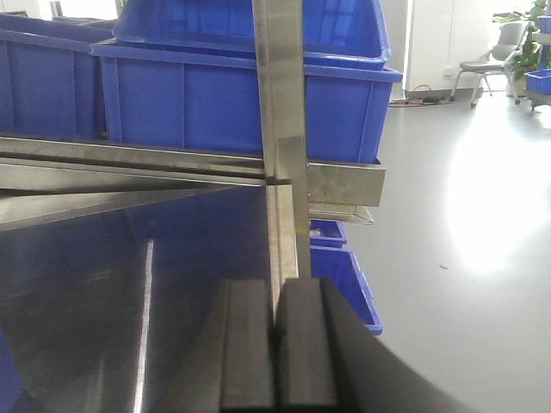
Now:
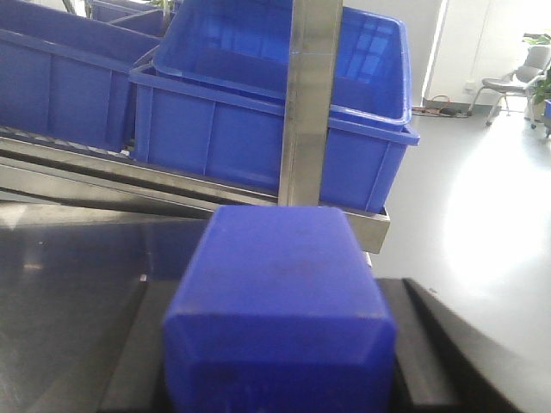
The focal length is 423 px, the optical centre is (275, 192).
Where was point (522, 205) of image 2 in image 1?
[519, 175]
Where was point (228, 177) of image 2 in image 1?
[209, 147]
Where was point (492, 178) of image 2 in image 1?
[486, 154]
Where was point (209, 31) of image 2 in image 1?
[173, 12]
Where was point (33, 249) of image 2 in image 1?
[3, 235]
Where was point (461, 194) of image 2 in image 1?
[457, 173]
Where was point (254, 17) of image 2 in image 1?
out of view
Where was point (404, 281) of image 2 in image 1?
on the gripper
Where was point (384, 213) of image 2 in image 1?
[378, 163]
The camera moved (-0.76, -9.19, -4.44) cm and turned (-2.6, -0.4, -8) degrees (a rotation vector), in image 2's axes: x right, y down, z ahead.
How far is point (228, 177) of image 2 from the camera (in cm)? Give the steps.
Match in image 1: (209, 147)
Lens distortion: small
Without the rotation = (209, 147) rotated by (2.6, 0.4, 8) degrees = (220, 119)
Shift in y = 119 - 177 = -58 px
Pixels from centre = 119 - 192 = -73 px
Depth = (focal length * move down - pixels from centre * move ahead) / shift = (423 * (-9.19) - (-73) * (-4.44)) / (-58) = (-3887.37 - 324.12) / (-58) = -4211.49 / (-58) = 72.6 cm
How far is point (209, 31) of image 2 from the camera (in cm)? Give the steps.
Match in image 1: (173, 12)
Lens distortion: small
Without the rotation = (173, 12) rotated by (2.6, 0.4, 8) degrees = (202, -23)
Shift in y = -23 - 31 = -54 px
Pixels from centre = -23 - 192 = -215 px
Depth = (focal length * move down - pixels from centre * move ahead) / shift = (423 * (-9.19) - (-215) * (-4.44)) / (-54) = (-3887.37 - 954.6) / (-54) = -4841.97 / (-54) = 89.7 cm
